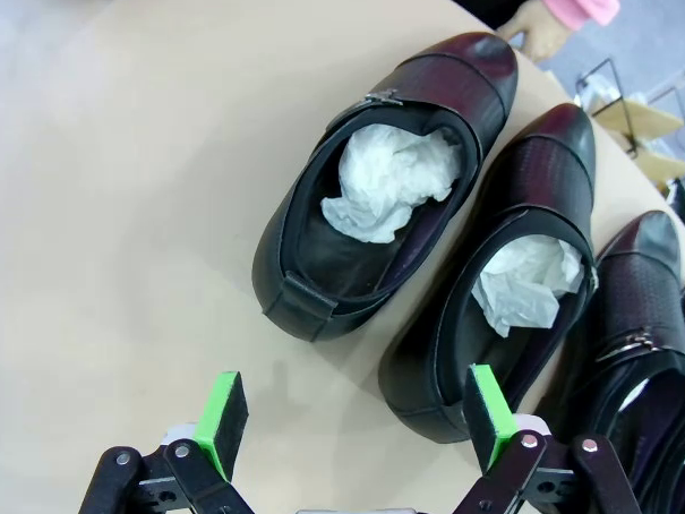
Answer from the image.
Comparing the spot at <468, 42> with the spot at <462, 319>, the nearer to the camera is the spot at <462, 319>.
Looking through the camera, the spot at <461, 165> is about 0.214 metres away.
Along the camera's viewing axis, the spot at <251, 325> is 0.252 metres out.
